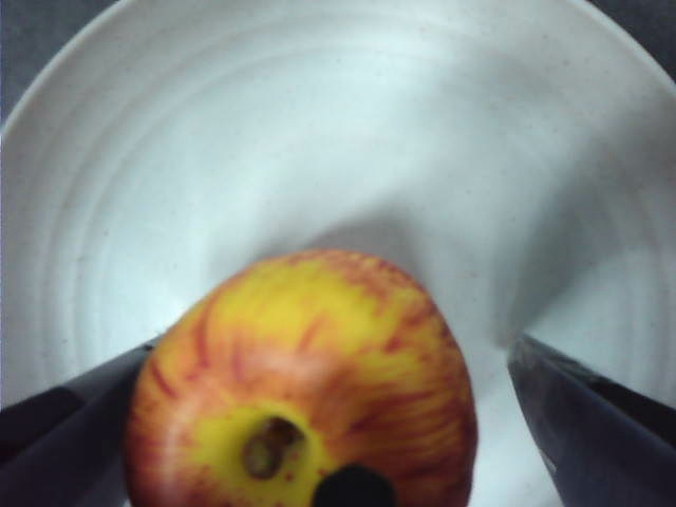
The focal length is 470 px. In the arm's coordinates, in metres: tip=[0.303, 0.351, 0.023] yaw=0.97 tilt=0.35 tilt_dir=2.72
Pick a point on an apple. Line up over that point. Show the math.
Apple: at (318, 363)
Going straight down, the gripper lands at: (345, 344)
Gap right in the picture ≈ -0.001 m
Gap up in the picture ≈ 0.010 m (measured in the arm's xy plane; from this camera angle, the point appears below the landing spot)
Picture right, in the arm's axes = (cos(yaw), sin(yaw)) = (cos(0.97), sin(0.97)) = (0.565, 0.825)
Picture up, in the arm's axes = (-sin(yaw), cos(yaw)) = (-0.825, 0.565)
Move = gap right * picture right + gap up * picture up = -0.001 * (0.565, 0.825) + 0.010 * (-0.825, 0.565) = (-0.009, 0.005) m
Target = tip + move = (0.303, 0.351) + (-0.009, 0.005) = (0.294, 0.356) m
Length of the move = sqrt((-0.009)^2 + 0.005^2) = 0.010 m
Lined up to begin with (within 0.02 m)? 0.010 < 0.02, so yes
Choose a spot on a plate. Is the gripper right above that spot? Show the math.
Plate: at (482, 143)
Going straight down, the gripper lands at: (345, 344)
Gap right in the picture ≈ 0.035 m
Gap up in the picture ≈ 0.055 m
Picture right, in the arm's axes = (cos(yaw), sin(yaw)) = (cos(0.97), sin(0.97)) = (0.565, 0.825)
Picture up, in the arm's axes = (-sin(yaw), cos(yaw)) = (-0.825, 0.565)
Move = gap right * picture right + gap up * picture up = 0.035 * (0.565, 0.825) + 0.055 * (-0.825, 0.565) = (-0.026, 0.060) m
Target = tip + move = (0.303, 0.351) + (-0.026, 0.060) = (0.277, 0.411) m
Length of the move = sqrt((-0.026)^2 + 0.060^2) = 0.065 m
Lined up (within 0.02 m)? 0.065 >= 0.02, so no
